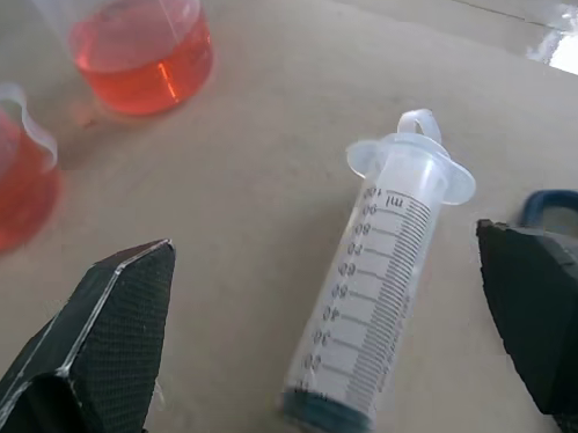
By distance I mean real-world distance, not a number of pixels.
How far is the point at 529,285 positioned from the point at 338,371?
0.293ft

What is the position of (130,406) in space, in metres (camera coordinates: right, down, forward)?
(-0.025, 0.031, 0.072)

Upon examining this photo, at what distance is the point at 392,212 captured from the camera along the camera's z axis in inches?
7.19

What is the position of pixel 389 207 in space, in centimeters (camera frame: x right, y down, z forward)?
(4.0, -0.3, 18.4)

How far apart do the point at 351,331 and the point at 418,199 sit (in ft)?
0.204

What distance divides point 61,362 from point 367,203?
147mm

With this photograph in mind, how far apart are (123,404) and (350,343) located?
10.2 cm

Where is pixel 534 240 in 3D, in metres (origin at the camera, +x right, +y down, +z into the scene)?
(0.042, 0.004, 0.079)

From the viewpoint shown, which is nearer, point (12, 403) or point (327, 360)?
point (12, 403)

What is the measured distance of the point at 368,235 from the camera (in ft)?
0.588

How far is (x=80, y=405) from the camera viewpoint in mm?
59

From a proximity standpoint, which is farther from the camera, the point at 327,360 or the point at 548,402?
the point at 327,360

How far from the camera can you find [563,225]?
211 millimetres

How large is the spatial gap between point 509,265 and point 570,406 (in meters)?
0.027

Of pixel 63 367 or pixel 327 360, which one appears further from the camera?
pixel 327 360

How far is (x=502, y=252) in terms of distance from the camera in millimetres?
90

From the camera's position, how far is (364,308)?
165 mm

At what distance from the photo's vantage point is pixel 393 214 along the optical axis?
0.182 meters

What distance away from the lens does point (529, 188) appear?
0.728 ft

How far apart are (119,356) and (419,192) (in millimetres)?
146

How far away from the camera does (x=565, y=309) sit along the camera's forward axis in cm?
7.0
